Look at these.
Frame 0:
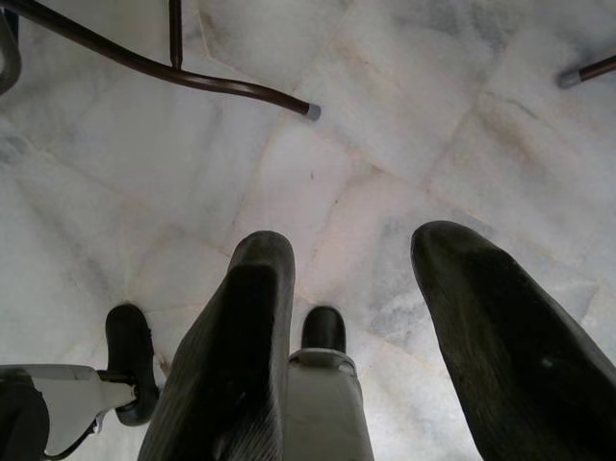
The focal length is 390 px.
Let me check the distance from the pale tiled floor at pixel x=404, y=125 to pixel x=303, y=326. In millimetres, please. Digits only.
377
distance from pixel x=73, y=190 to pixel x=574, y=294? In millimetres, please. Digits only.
864
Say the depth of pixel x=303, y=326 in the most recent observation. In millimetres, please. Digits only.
640
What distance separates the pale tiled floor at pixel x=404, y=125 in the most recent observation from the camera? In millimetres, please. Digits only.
662
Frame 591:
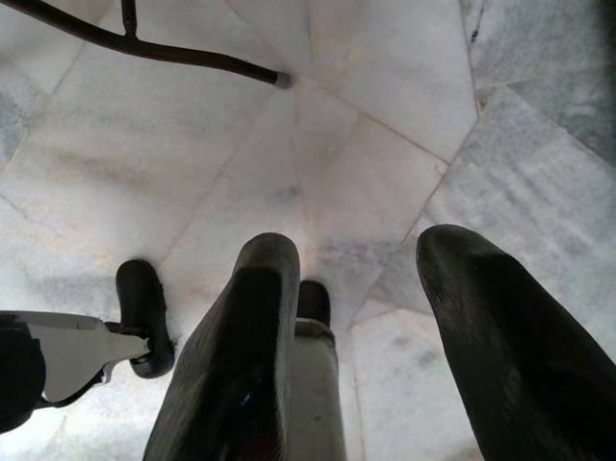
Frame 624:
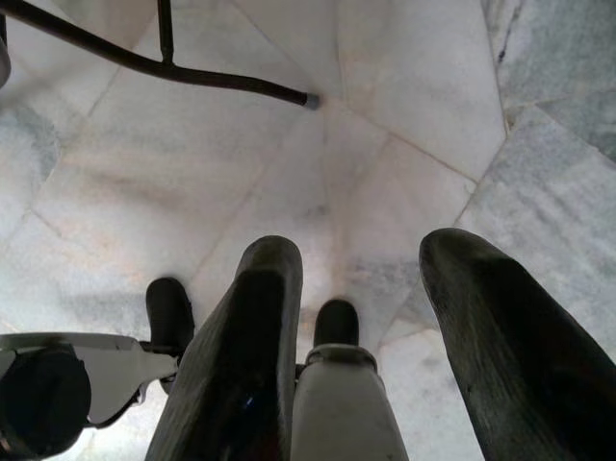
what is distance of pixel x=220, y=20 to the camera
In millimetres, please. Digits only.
663
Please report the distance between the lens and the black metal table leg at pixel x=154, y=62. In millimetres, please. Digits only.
484
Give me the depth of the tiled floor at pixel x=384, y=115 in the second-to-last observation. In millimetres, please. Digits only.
641
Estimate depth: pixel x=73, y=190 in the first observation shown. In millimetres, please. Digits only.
686
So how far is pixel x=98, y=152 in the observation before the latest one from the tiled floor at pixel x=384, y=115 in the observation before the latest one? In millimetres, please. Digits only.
482
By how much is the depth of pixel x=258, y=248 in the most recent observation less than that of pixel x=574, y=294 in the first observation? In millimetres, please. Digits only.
535
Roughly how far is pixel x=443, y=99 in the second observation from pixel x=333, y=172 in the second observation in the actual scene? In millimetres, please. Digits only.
216
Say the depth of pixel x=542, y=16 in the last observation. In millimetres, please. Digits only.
646
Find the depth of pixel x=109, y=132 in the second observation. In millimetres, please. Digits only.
654
